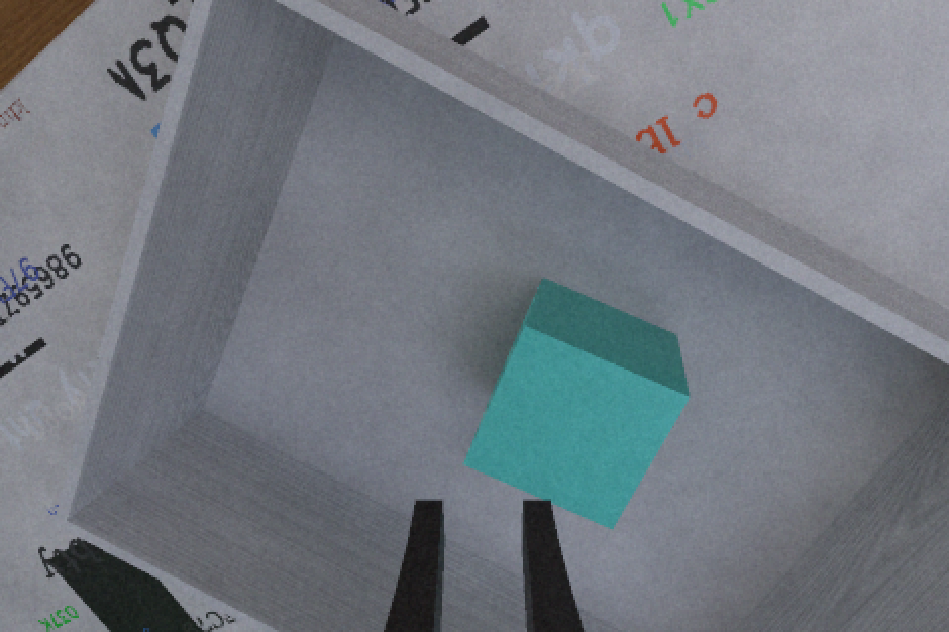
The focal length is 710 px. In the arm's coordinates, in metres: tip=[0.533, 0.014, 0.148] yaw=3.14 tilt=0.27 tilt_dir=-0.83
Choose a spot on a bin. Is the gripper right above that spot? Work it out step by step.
Bin: at (388, 334)
Where the gripper would land: (533, 351)
Gap right in the image ≈ -0.065 m
Gap up in the image ≈ -0.018 m (measured in the arm's xy plane; from this camera angle, the point appears above the landing spot)
Image right, in the arm's axes = (cos(yaw), sin(yaw)) = (cos(3.14), sin(3.14)) = (-1.000, 0.002)
Image up, in the arm's axes = (-sin(yaw), cos(yaw)) = (-0.002, -1.000)
Move = gap right * image right + gap up * image up = -0.065 * (-1.000, 0.002) + (-0.018) * (-0.002, -1.000) = (0.065, 0.018) m
New position = tip + move = (0.533, 0.014) + (0.065, 0.018) = (0.598, 0.032) m
Distance to move = sqrt(0.065^2 + 0.018^2) = 0.067 m
Lined up (within 0.02 m)? 0.067 >= 0.02, so no
